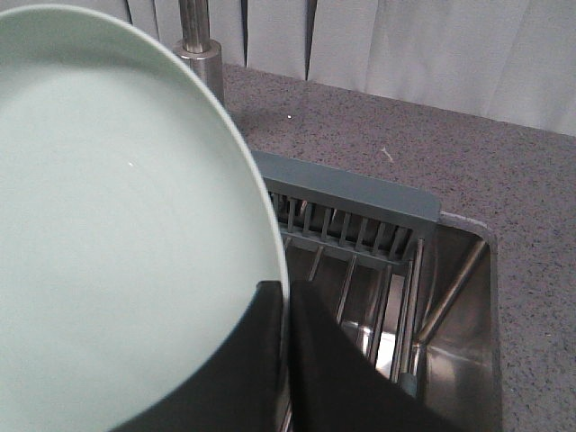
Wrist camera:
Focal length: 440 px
Distance of the drying rack at x=346, y=202 from the lens?
Answer: about 0.412 m
which is deeper the spot at pixel x=424, y=233 or the spot at pixel x=378, y=364
Answer: the spot at pixel x=424, y=233
What's the distance from my viewpoint to the spot at pixel x=426, y=45?
Answer: about 0.489 m
